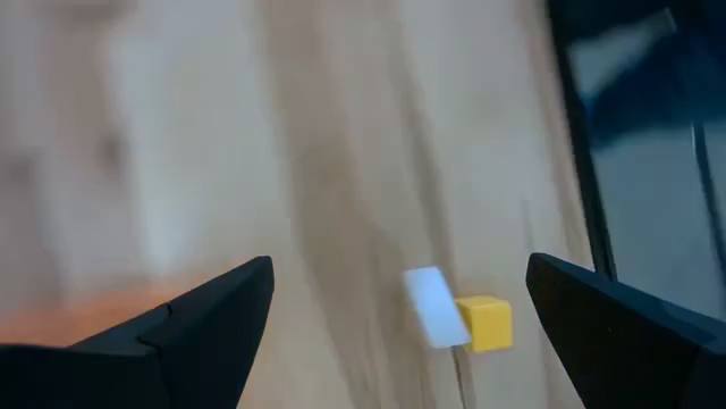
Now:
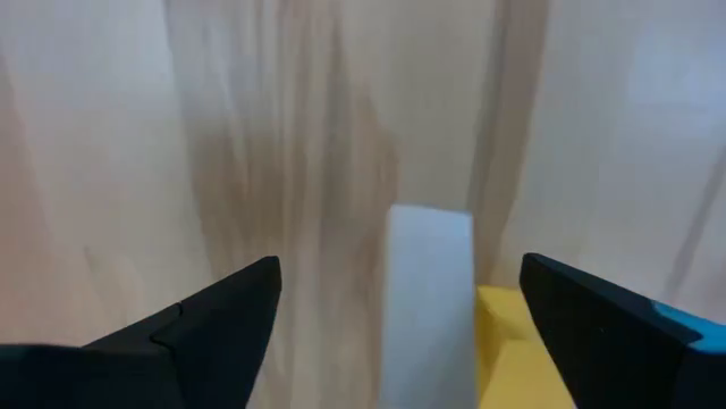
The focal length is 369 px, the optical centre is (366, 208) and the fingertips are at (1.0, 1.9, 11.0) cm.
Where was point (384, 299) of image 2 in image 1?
[416, 314]
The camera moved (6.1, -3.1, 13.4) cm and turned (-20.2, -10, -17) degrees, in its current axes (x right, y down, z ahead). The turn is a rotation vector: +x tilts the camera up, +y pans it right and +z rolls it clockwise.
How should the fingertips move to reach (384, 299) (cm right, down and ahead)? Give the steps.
Same point in image 1: (416, 314)
Lens distortion: small
Without the rotation = (416, 314) rotated by (20.2, 10, 17) degrees = (466, 203)
Parallax in y = 203 − 299 = -96 px
Pixels from centre = 203 − 208 = -5 px
Depth = (focal length × move down − pixels from centre × move ahead) ÷ parallax = (369 × (-3.1) − (-5) × 13.4) ÷ (-96) = (-1143.9 − (-67)) ÷ (-96) = -1076.9 ÷ (-96) = 11.2 cm
Right of the camera = (x − centre x) × depth ÷ focal length = (384 − 366) × 11.2 ÷ 369 = 0.5 cm
Down from the camera = (y − centre y) × depth ÷ focal length = (299 − 208) × 11.2 ÷ 369 = 2.8 cm
From the fingertips = (right, down, depth) − fingertips = (0.5, 2.8, 11.2) − (1.0, 1.9, 11.0) = (-0.5, 0.9, 0.2) cm
Between the fingers? yes
